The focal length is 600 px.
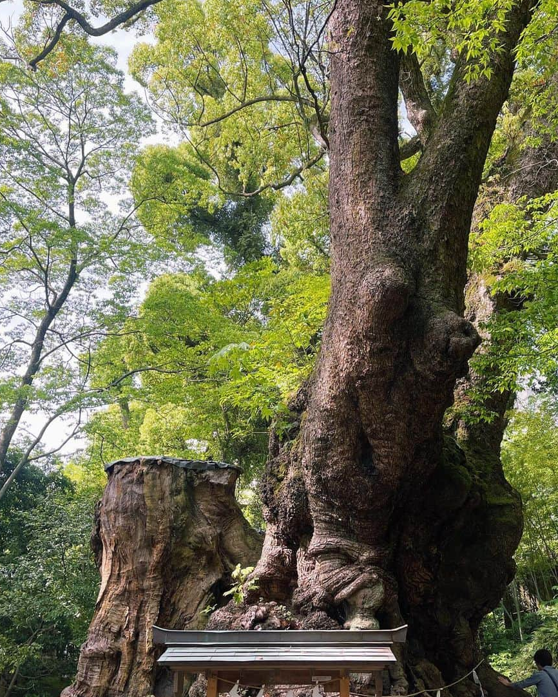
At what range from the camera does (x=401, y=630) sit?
3.74 metres

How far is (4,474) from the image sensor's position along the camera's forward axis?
13967mm

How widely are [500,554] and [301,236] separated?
7.77m

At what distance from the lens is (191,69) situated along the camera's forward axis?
11352 mm

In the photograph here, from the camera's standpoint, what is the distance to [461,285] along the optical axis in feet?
18.1

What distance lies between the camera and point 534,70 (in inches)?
359

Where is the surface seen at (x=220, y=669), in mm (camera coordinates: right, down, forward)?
(-368, 2028, 3696)

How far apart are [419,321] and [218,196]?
1006 centimetres

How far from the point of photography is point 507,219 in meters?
6.75

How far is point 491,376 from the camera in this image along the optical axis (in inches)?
260

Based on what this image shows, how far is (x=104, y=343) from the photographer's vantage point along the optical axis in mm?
14510

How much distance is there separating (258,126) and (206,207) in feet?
21.8

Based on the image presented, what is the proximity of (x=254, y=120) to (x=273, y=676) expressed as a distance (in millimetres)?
9556

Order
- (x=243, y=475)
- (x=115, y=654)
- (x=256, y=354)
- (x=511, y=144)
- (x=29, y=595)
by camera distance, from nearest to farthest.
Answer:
(x=115, y=654) → (x=256, y=354) → (x=511, y=144) → (x=29, y=595) → (x=243, y=475)

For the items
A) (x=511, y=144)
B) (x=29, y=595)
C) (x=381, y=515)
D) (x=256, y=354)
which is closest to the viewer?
(x=381, y=515)

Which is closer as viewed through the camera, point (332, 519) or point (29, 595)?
point (332, 519)

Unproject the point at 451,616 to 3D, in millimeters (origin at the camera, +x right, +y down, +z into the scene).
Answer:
(1799, 2801, 6058)

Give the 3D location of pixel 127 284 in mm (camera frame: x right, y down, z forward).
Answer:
(-3647, -1540, 14621)

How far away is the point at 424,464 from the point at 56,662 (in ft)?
31.5

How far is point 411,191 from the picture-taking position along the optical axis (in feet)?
18.3

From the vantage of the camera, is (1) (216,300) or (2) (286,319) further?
(1) (216,300)

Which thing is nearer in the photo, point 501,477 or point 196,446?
point 501,477

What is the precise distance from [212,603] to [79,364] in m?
8.97
